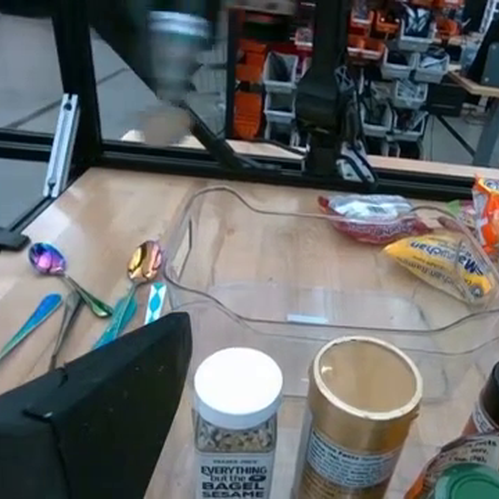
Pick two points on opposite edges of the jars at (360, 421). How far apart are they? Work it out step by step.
Physical size ≈ 5.1 cm
Edge pixels: (307, 414), (411, 428)
Apparent size = √((411 - 307)² + (428 - 414)²) = 105 px
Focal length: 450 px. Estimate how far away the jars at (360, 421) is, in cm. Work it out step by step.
Distance from the camera = focal length · physical size / apparent size = 450 · 5.1 / 105 = 21.9 cm
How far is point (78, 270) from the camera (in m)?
0.463
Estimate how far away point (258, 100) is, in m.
2.505
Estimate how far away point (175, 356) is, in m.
0.096
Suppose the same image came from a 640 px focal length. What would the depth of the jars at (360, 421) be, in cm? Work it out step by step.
Distance from the camera = focal length · physical size / apparent size = 640 · 5.1 / 105 = 31.1 cm
